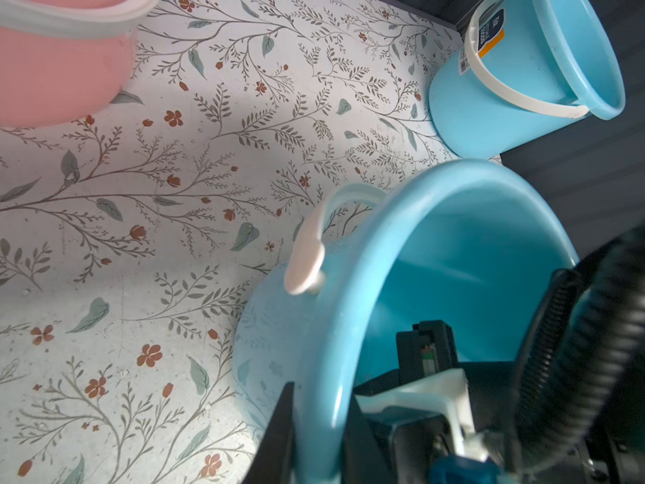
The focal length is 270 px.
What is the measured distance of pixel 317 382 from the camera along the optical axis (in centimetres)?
6.7

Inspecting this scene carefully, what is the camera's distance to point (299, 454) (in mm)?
68

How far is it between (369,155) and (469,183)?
289 millimetres

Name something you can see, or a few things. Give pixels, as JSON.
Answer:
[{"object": "central bucket", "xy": [472, 259]}]

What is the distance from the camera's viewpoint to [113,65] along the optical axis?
0.642 ft

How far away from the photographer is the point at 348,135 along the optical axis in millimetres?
363

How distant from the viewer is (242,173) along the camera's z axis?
278 millimetres

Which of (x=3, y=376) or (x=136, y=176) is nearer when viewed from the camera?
(x=3, y=376)

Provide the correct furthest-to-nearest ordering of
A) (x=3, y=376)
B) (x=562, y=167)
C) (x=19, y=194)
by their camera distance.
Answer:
(x=562, y=167) → (x=19, y=194) → (x=3, y=376)

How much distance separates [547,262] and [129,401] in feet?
0.940

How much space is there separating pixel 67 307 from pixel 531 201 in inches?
11.54

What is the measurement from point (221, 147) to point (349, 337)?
0.257m

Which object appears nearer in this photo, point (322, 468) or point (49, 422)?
point (322, 468)

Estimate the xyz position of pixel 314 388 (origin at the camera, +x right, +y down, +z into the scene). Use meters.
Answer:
(-0.002, 0.034, 0.067)

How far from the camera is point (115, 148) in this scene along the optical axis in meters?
0.225

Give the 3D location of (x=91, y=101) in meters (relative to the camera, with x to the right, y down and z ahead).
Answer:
(-0.182, -0.103, 0.207)

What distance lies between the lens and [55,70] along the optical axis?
0.161 m

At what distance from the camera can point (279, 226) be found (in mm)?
286
